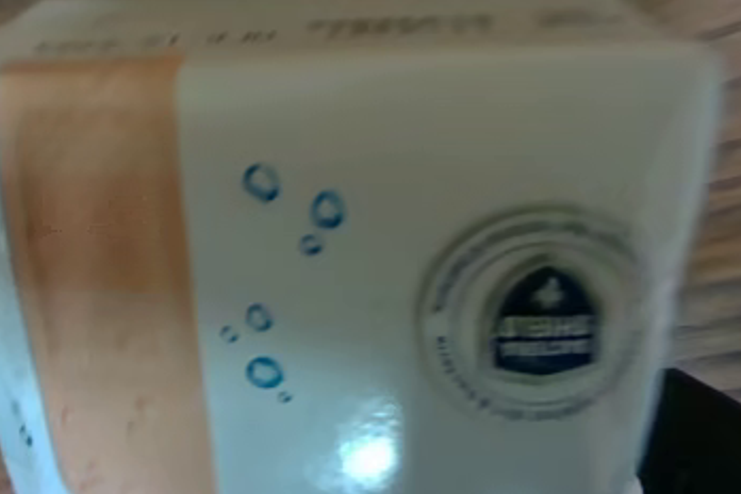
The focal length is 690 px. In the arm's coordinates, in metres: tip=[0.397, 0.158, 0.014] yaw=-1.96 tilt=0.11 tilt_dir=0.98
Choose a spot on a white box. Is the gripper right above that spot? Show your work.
White box: at (311, 203)
Spot straight below the gripper: (292, 408)
Error right in the image ≈ 0.004 m
Error up in the image ≈ 0.041 m
Image right, in the arm's axes = (cos(yaw), sin(yaw)) = (cos(-1.96), sin(-1.96)) = (-0.379, -0.925)
Image up, in the arm's axes = (-sin(yaw), cos(yaw)) = (0.925, -0.379)
Move = error right × image right + error up × image up = 0.004 × (-0.379, -0.925) + 0.041 × (0.925, -0.379) = (0.036, -0.019) m
Target = tip + move = (0.397, 0.158) + (0.036, -0.019) = (0.433, 0.139) m
Length of the move = √(0.036² + (-0.019)²) = 0.041 m
Lined up (within 0.02 m)? 0.041 ≥ 0.02, so no
